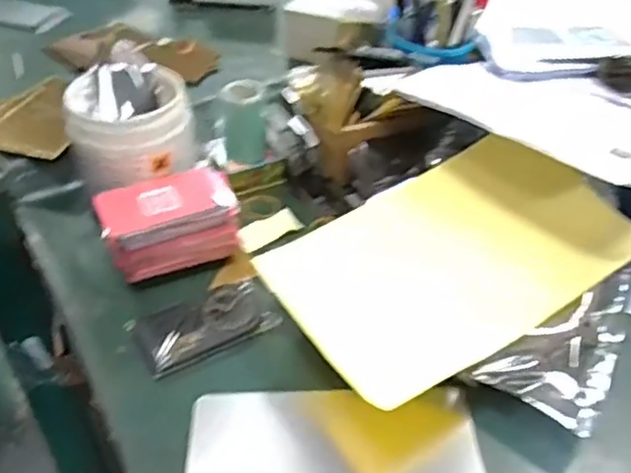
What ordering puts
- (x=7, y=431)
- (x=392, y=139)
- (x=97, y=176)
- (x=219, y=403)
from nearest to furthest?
(x=219, y=403) → (x=97, y=176) → (x=392, y=139) → (x=7, y=431)

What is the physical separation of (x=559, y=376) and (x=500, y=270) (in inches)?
3.94

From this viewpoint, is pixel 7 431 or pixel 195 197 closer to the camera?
pixel 195 197

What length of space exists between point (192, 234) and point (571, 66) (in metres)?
0.399

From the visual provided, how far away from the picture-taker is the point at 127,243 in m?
0.473

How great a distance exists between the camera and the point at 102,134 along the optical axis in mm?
489

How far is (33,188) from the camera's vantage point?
0.577 m

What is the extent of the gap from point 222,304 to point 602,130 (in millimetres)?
333

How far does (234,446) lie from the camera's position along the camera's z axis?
390 mm

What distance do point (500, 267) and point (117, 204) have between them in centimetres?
29.3

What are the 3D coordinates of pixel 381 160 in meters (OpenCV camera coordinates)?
(0.059, -0.067, 0.558)

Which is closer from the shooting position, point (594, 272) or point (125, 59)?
point (594, 272)

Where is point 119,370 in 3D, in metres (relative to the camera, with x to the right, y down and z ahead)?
(-0.131, 0.090, 0.438)

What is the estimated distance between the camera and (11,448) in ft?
3.971

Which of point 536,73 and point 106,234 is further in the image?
point 536,73

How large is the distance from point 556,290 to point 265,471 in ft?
0.805

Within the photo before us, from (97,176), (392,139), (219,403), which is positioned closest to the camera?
(219,403)

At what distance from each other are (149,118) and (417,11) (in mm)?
285

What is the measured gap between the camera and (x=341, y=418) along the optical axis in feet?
1.332

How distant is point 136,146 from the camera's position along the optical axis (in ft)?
1.653

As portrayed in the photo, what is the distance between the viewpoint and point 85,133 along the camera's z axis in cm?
48.7

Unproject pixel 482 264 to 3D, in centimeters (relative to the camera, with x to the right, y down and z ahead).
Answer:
(12.9, 2.2, 48.6)

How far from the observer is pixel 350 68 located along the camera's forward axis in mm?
591
